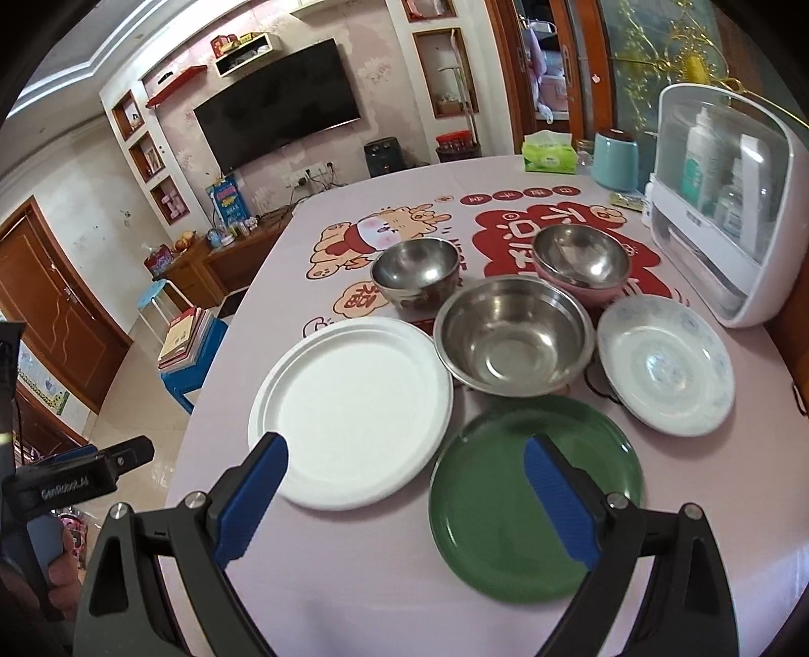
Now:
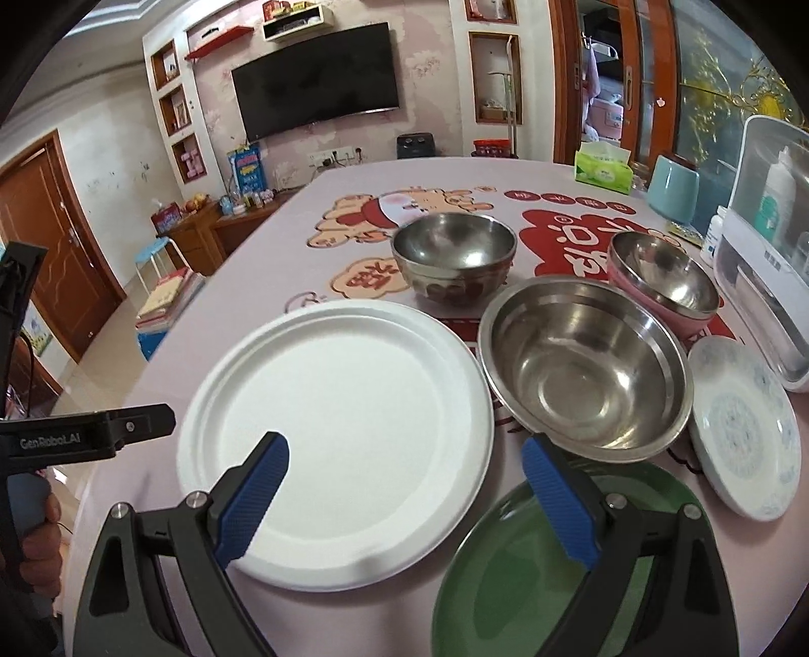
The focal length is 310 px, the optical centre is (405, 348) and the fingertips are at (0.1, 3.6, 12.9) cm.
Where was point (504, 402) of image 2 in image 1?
[457, 376]
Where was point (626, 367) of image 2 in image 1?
[548, 331]
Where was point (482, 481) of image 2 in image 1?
[447, 422]
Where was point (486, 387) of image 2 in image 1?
[445, 368]
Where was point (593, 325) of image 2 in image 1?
[519, 308]
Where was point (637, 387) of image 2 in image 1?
[557, 342]
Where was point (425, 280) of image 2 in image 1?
[398, 298]
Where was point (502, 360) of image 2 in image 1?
[452, 350]
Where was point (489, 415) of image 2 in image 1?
[449, 384]
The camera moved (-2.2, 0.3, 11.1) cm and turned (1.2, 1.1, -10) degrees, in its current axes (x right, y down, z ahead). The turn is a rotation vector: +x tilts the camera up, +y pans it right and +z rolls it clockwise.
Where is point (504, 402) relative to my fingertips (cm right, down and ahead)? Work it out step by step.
Match in image 1: (457, 376)
Lens distortion: too large to triangulate
Depth: about 15.0 cm
Right of the camera: about 5.0 cm
Down from the camera: about 2.7 cm
From the fingertips = (right, down, depth) - fingertips = (5.0, 2.7, 15.0) - (0.1, 3.6, 12.9) = (4.9, -0.9, 2.1) cm
Would the fingertips close on that exact spot? no
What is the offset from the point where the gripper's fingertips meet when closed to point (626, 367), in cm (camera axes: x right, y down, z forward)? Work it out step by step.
Match in image 1: (548, 331)
Lens distortion: too large to triangulate
Depth: about 19.2 cm
Right of the camera: about 16.8 cm
Down from the camera: about 1.5 cm
From the fingertips = (right, down, depth) - fingertips = (16.8, 1.5, 19.2) - (0.1, 3.6, 12.9) = (16.7, -2.1, 6.3) cm
Would the fingertips close on that exact spot? no
